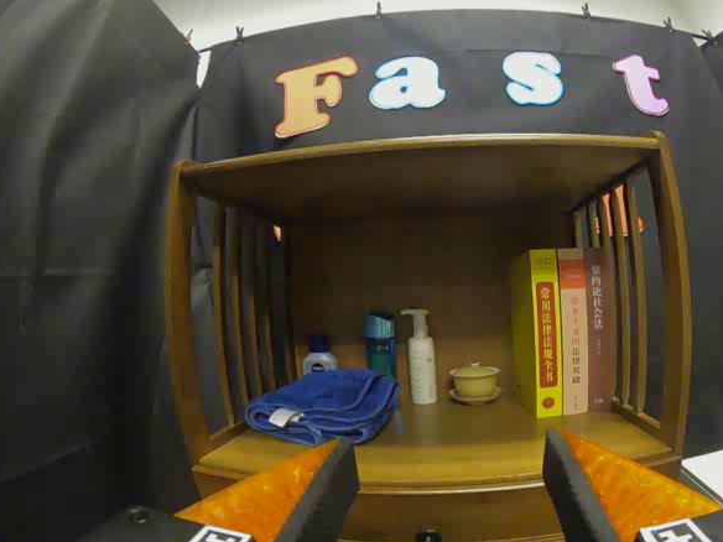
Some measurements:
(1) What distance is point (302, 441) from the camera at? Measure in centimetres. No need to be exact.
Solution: 53 cm
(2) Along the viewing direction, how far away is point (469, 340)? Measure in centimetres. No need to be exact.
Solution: 79 cm
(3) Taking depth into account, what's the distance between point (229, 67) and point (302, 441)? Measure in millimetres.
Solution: 1320 mm
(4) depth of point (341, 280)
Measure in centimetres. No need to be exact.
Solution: 86 cm
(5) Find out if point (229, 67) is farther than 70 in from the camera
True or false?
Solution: false
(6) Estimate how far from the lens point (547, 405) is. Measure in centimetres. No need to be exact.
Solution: 56 cm
